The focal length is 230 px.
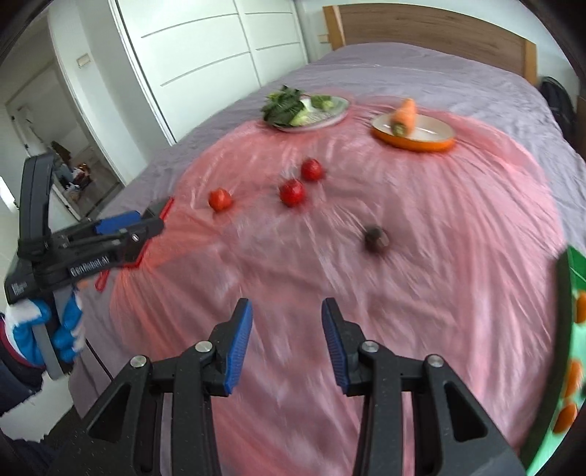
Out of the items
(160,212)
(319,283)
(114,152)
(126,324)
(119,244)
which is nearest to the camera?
(119,244)

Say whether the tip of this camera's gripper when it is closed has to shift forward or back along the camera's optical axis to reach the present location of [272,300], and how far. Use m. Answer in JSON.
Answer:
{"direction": "forward", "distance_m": 0.078}

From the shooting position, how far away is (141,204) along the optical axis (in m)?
0.42

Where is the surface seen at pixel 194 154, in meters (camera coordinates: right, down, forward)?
(-0.216, -0.211, 0.465)

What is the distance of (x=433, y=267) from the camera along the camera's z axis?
0.585 ft

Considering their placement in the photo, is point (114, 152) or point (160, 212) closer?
point (160, 212)

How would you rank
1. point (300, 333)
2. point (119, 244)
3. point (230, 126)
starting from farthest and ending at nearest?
point (230, 126)
point (300, 333)
point (119, 244)

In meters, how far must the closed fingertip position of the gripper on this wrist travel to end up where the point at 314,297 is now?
0.07

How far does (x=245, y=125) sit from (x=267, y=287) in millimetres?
389

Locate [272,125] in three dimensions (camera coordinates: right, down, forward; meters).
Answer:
(-0.032, -0.267, 0.452)

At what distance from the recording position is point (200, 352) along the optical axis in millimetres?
72

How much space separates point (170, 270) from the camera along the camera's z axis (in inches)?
10.36

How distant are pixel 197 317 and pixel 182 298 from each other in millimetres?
35

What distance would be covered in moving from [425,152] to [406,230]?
0.621 feet

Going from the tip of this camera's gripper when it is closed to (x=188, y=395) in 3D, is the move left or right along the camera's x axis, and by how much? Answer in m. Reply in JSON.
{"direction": "left", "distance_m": 0.031}

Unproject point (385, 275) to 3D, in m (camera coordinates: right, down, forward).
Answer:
(0.091, 0.028, 0.193)

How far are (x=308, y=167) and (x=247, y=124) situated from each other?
252 millimetres

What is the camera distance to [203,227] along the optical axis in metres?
0.30

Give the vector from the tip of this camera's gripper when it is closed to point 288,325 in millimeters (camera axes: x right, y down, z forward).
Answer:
(1, 33, 58)

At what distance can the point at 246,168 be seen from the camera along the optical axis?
13.86 inches

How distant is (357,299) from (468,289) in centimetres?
10.8

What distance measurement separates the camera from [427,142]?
286 mm

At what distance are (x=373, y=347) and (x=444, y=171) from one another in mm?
294

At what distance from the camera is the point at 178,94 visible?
80.5cm

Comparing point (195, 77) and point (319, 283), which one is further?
point (195, 77)

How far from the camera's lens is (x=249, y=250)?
252 mm

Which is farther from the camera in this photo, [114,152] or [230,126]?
[114,152]
